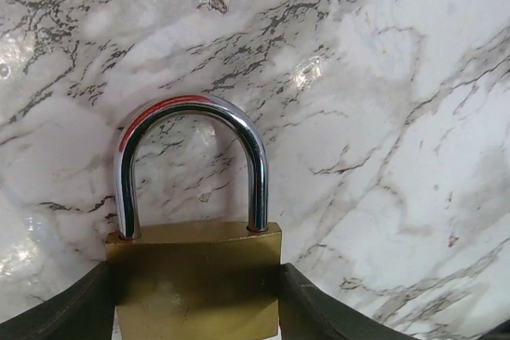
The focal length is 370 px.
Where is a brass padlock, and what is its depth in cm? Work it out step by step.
Position in the image: (198, 280)
Opposite edges: (119, 222), (267, 222)
Size in the image = 267 - 119 = 148 px
Physical size: about 5.5 cm
Depth = focal length * physical size / size in the image = 370 * 5.5 / 148 = 13.8 cm
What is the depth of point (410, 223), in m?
0.193
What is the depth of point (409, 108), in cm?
16.2
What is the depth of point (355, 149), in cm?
16.3
